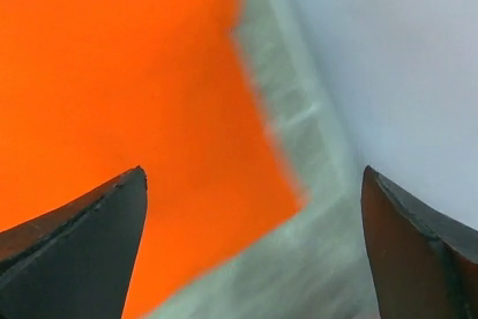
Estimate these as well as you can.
Operator: What's the forward offset of the orange cloth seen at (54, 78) from the fingertips along the tool axis? No need to be exact.
Robot: In the gripper's forward direction, the gap from the tips to the orange cloth measures 11 cm.
Operator: For the orange cloth, what's the left/right correction for the gripper? No need to be exact.
Robot: The lateral shift required before the jaws line up with the orange cloth is 12 cm to the left.
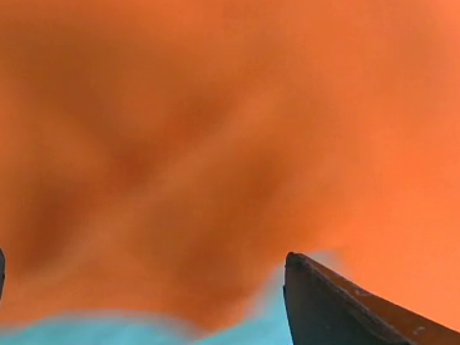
Operator: What's the forward offset of the orange cloth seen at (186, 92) from the fingertips along the tool axis? No need to be exact.
Robot: In the gripper's forward direction, the gap from the tips to the orange cloth measures 6 cm.
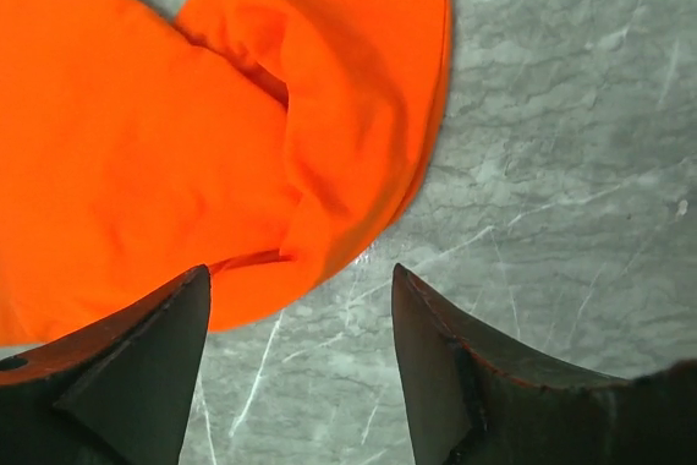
Operator: What's the forward offset of the orange cloth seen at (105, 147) from the fingertips along the tool axis? No need to be exact.
Robot: In the gripper's forward direction, the gap from the tips to the orange cloth measures 13 cm.
